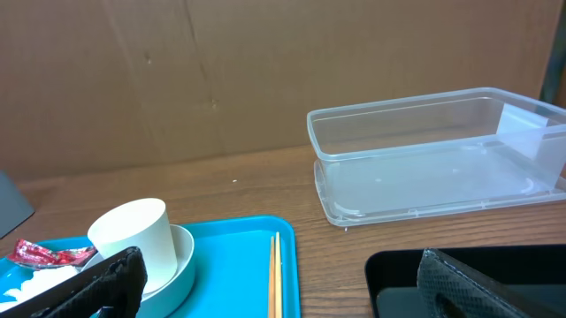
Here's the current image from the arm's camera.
[request] Is the red wrapper seen at (32, 256) past the 11 inches mark from the gripper's fingertips when measured in a straight line?
1. No 2. Yes
[reply] 2.
[request] In the camera image, which side of the bowl seen at (162, 300) is the gripper on: left or right?
1. right 2. left
[reply] 1.
[request] Is the black tray seen at (527, 268) hovering to the left of the claw?
1. No 2. Yes
[reply] 1.
